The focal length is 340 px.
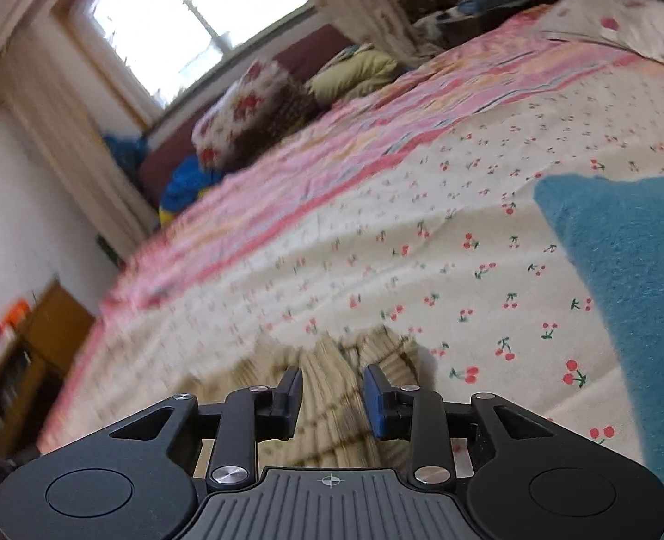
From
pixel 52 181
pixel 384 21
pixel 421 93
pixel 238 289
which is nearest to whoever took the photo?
pixel 238 289

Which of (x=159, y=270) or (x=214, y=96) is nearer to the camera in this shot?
(x=159, y=270)

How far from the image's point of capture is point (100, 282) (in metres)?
1.993

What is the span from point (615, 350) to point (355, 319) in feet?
0.654

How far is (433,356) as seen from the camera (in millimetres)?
216

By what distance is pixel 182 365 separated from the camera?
39.0cm

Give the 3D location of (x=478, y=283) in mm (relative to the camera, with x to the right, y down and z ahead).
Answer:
(108, 9, 239)

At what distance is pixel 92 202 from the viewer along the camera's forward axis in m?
1.868

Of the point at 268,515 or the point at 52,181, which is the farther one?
the point at 52,181

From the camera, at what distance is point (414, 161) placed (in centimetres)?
43.5

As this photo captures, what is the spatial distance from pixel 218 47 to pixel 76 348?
1966mm

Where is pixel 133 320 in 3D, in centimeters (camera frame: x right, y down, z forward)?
(-35.4, 8.6, 53.9)

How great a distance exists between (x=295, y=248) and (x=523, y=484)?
15.35 inches

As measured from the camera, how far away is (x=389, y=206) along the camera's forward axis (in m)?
0.383

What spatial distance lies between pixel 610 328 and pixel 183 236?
3.054 ft

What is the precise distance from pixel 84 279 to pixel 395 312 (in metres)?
2.343

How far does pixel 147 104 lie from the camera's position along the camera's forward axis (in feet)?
6.446

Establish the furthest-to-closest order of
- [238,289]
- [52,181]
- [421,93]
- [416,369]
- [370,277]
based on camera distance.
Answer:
[52,181] → [421,93] → [238,289] → [370,277] → [416,369]

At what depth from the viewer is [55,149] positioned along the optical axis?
1689 mm

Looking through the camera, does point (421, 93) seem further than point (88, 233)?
No

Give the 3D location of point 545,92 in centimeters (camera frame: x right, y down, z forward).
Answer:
(31.8, -27.2, 39.6)

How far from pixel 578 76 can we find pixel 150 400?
0.780m

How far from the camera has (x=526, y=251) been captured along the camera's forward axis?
0.233 meters
